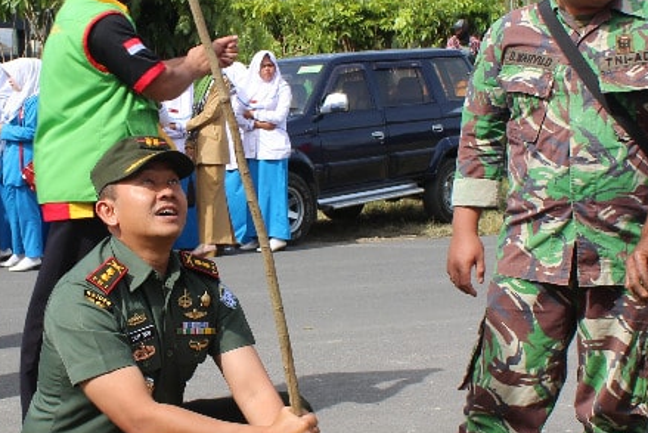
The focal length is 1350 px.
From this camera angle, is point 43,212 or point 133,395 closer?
point 133,395

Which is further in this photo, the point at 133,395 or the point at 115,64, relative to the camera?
the point at 115,64

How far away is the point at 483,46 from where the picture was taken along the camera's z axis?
4.51 meters

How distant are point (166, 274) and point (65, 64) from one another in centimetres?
123

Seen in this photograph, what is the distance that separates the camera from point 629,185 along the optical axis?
412 cm

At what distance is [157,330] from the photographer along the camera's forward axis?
3.38 m

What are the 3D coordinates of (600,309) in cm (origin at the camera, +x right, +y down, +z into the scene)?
(82, 28, 416)

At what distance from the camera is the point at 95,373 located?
3.21m

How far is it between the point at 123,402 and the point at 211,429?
22 centimetres

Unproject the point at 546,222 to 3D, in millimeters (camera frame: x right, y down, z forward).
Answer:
(664, 16, 4124)

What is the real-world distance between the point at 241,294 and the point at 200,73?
218 inches

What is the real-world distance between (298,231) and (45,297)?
30.4 ft

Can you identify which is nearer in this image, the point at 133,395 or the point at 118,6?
the point at 133,395

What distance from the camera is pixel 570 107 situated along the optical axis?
4182 millimetres

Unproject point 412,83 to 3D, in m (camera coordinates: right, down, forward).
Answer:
(0.94, -1.42, 14.45)

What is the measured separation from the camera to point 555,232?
4100mm

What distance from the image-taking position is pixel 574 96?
4.18 m

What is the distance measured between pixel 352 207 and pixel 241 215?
2.54m

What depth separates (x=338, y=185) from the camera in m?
13.7

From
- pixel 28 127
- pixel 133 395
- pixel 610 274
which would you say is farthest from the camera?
pixel 28 127

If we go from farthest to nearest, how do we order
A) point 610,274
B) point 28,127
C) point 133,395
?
point 28,127, point 610,274, point 133,395

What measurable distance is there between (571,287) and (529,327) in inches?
6.9

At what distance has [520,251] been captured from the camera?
4153mm
